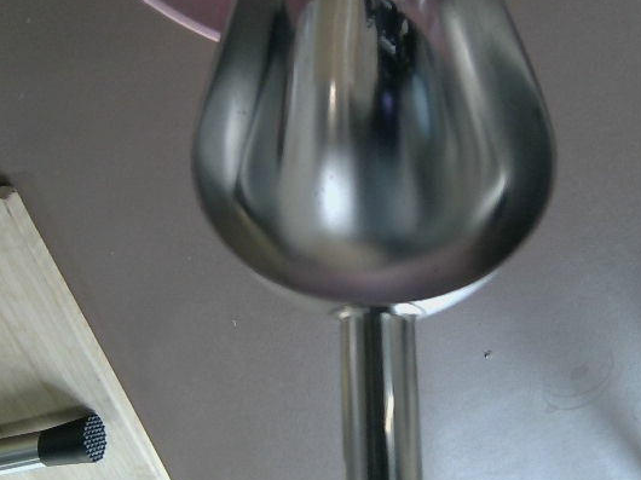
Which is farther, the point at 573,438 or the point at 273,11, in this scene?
the point at 573,438

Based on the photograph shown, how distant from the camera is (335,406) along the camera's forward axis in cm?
43.8

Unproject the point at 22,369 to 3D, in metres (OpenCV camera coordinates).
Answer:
(-0.194, 0.084, 0.365)

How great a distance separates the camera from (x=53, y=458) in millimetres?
373

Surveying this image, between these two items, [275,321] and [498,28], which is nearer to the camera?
[498,28]

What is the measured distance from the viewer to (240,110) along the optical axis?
0.141 meters

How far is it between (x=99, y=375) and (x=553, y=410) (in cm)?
36.2

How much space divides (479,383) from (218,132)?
36.5 cm

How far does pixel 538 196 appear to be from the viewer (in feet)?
0.462

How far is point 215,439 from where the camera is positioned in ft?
1.456

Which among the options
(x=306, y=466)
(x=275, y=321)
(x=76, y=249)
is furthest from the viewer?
(x=306, y=466)

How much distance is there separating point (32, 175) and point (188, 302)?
120 mm

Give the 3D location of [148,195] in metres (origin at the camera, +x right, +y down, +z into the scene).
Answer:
(-0.101, -0.026, 0.330)

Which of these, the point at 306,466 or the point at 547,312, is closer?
the point at 547,312

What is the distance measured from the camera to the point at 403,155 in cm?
13.1

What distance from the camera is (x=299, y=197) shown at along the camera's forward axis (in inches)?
5.17

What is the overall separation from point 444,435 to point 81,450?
284 millimetres

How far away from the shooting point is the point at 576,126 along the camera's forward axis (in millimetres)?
333

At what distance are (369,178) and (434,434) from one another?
0.393 metres

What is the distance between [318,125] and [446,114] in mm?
31

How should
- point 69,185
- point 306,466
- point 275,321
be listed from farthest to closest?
point 306,466 > point 275,321 > point 69,185

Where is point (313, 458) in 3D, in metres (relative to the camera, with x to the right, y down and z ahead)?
(-0.006, 0.185, 0.468)

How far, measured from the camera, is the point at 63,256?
345 mm
